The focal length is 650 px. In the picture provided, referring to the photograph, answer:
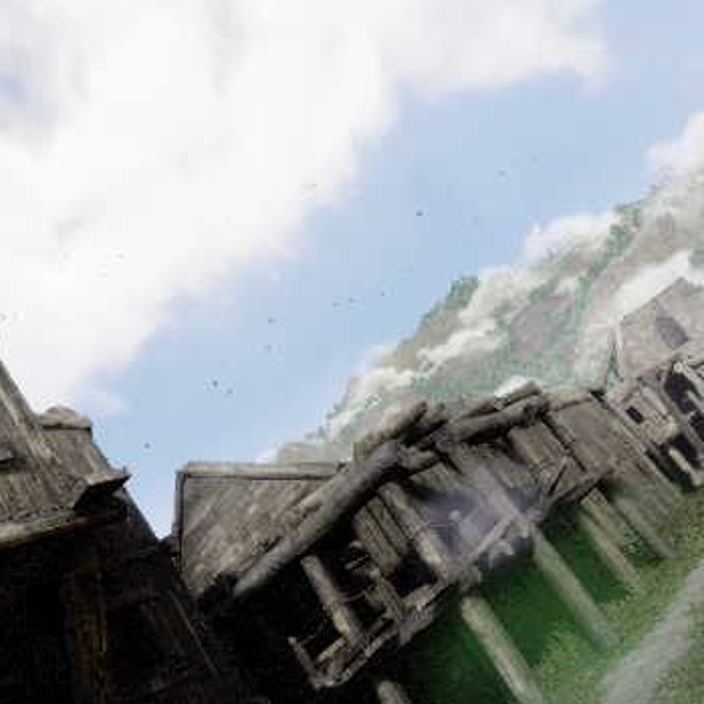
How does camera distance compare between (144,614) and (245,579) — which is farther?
(245,579)

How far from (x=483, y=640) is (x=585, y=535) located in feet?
15.2

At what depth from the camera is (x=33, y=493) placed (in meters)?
7.19

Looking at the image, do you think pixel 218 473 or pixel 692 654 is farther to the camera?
pixel 218 473

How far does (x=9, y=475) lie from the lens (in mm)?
7189

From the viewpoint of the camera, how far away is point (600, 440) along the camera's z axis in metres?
21.8

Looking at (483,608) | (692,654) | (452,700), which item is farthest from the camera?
(452,700)

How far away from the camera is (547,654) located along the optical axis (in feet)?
37.9

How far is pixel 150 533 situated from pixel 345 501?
3173 mm

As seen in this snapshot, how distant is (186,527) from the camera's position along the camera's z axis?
1715 cm

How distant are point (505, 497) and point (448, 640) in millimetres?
3159

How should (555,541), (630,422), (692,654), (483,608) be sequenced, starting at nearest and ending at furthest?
1. (692,654)
2. (483,608)
3. (555,541)
4. (630,422)

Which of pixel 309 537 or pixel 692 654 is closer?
pixel 692 654

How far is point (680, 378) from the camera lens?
32577 mm

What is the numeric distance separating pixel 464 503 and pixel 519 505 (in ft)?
7.40

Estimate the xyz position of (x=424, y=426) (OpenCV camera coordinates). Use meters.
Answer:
(1.45, 1.53, 12.37)

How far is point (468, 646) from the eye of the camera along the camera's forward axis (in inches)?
448

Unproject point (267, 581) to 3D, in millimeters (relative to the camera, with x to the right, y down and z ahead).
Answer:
(-1574, 4417, 11917)

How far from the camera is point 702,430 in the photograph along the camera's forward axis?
29.7 metres

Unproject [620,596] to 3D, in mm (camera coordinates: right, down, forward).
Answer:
(5849, 5341, 12937)

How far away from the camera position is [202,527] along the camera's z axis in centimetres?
1674

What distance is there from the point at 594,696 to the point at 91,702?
6204mm

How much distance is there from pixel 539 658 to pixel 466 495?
3.94 m
